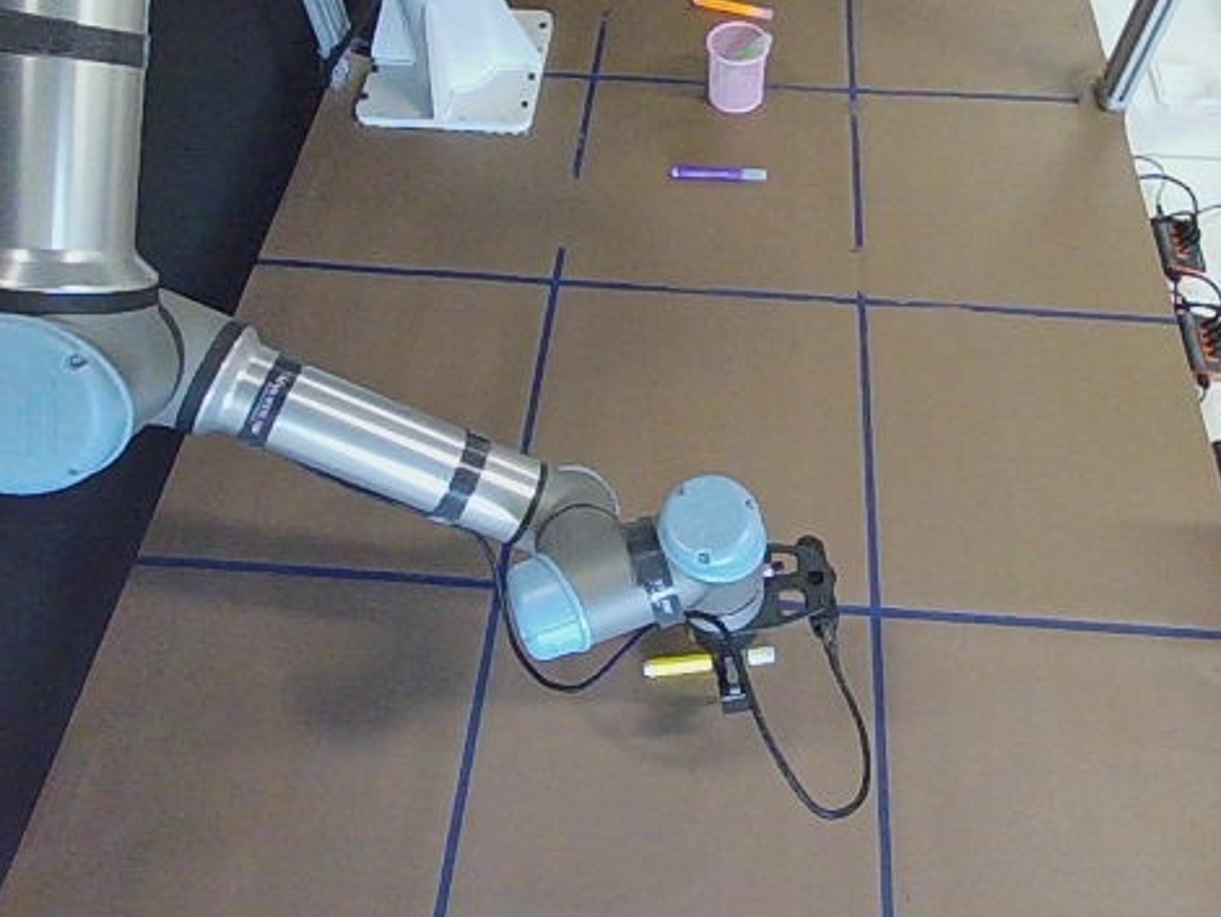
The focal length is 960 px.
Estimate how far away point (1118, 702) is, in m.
0.95
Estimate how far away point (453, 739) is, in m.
0.94
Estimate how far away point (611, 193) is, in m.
1.35
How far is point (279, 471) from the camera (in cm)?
109.8
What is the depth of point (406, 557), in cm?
104.2
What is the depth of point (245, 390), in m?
0.74
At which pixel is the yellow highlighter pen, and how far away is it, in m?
(687, 663), 0.970 m
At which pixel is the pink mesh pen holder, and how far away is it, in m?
(736, 66), 1.389 m
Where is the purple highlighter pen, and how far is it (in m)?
(681, 170), 1.366 m
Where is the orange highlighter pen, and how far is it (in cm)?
(754, 11), 156.9 cm
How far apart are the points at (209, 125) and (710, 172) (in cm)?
68.5
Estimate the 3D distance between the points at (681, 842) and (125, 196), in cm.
71.9
